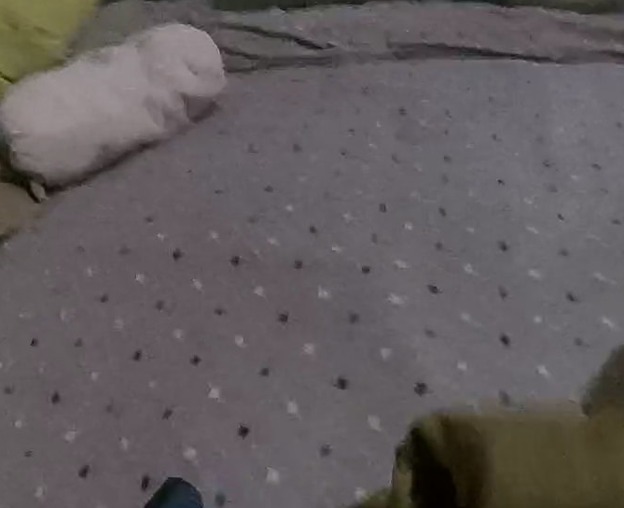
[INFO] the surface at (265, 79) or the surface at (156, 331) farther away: the surface at (265, 79)
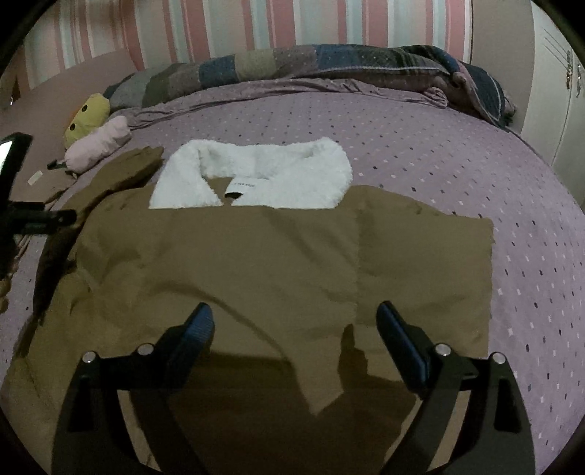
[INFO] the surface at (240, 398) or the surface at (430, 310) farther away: the surface at (430, 310)
